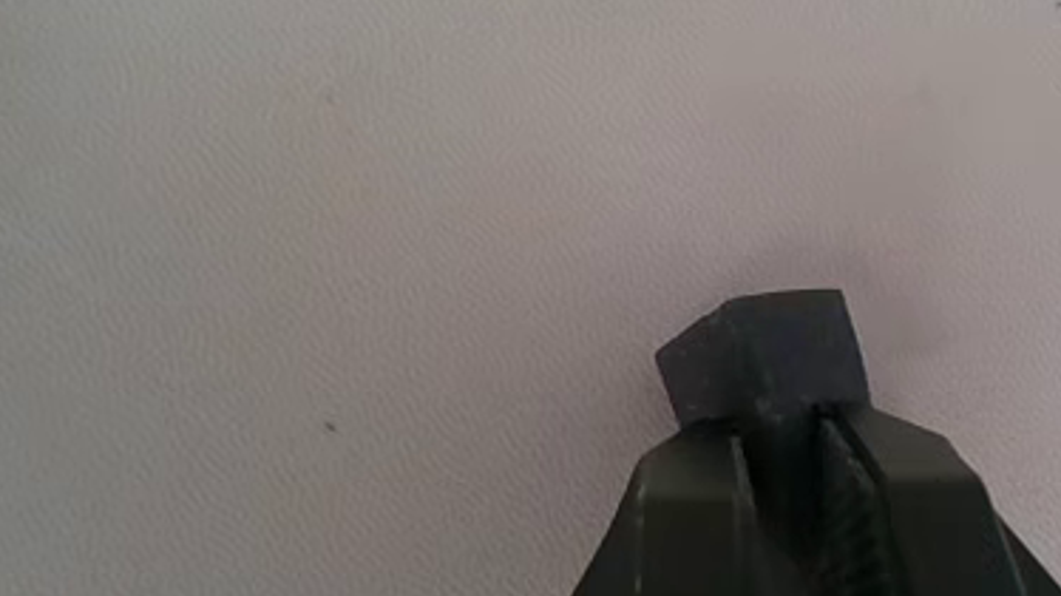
> distance the table and the small black stub
Just about 5.9 cm.
> wondering how long the small black stub is
Approximately 1.9 cm.
